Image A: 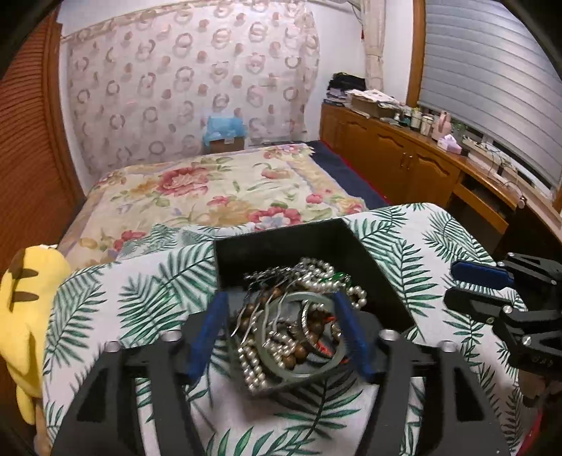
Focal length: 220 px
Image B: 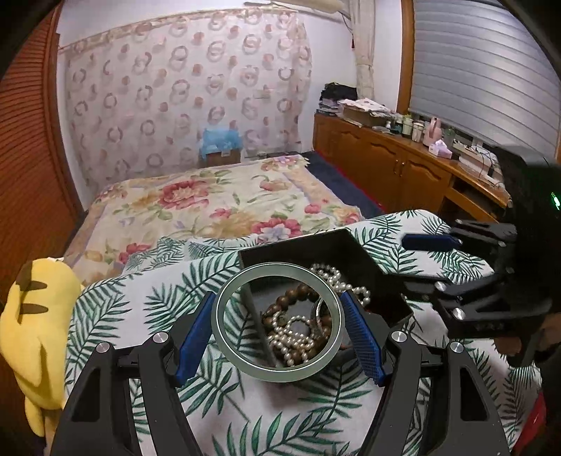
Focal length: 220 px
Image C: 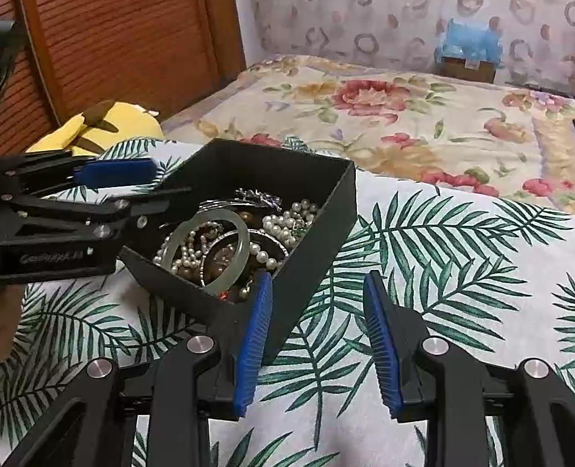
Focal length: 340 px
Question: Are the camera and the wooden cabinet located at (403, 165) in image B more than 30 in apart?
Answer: yes

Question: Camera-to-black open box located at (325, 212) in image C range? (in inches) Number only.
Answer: 7.8

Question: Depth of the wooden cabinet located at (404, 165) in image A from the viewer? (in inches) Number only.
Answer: 48.3

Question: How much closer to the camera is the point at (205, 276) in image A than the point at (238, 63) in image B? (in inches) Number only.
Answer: 46.3

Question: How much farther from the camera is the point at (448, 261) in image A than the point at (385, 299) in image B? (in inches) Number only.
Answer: 2.1

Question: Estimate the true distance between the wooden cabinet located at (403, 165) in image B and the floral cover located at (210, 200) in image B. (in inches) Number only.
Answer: 48.4

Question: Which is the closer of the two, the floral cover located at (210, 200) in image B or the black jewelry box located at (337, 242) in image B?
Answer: black jewelry box

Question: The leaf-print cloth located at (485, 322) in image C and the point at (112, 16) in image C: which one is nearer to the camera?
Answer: leaf-print cloth located at (485, 322) in image C

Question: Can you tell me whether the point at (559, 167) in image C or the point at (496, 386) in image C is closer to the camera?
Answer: point at (496, 386) in image C

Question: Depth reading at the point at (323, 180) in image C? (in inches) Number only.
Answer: 9.6

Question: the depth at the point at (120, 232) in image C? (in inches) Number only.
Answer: 5.4

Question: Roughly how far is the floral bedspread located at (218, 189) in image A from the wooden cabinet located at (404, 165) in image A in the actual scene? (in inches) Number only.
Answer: 46.7

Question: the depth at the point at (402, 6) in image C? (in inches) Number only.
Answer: 60.5

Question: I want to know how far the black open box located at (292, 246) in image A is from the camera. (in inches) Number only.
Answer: 8.2

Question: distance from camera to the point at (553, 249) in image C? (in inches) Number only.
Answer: 7.8

